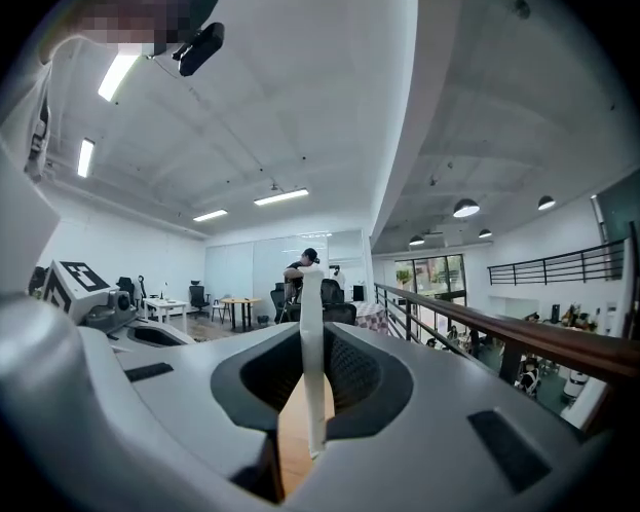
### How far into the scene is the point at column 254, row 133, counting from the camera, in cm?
224.6

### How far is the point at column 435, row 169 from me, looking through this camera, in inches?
112.9

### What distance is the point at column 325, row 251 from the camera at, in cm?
390.8

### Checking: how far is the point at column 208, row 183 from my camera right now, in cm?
343.4

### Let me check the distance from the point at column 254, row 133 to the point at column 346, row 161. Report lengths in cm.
199.2

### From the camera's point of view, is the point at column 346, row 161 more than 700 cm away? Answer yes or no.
No

